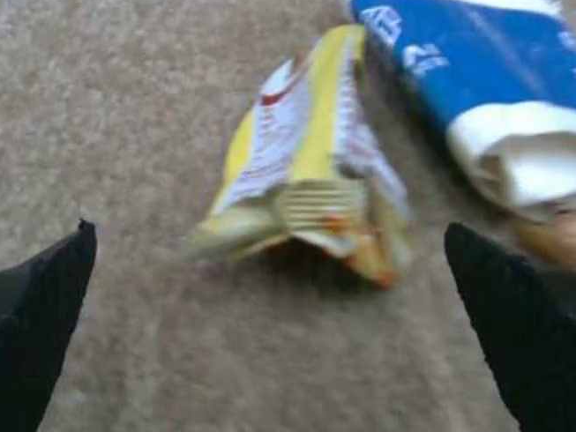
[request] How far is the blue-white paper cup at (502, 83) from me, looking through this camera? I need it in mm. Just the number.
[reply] 175
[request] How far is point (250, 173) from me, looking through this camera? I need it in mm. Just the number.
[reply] 151
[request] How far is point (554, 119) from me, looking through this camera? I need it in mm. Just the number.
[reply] 163
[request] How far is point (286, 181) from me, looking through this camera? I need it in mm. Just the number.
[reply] 123
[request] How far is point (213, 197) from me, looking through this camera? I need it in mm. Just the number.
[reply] 160
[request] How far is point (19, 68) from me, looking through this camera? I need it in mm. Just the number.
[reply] 183
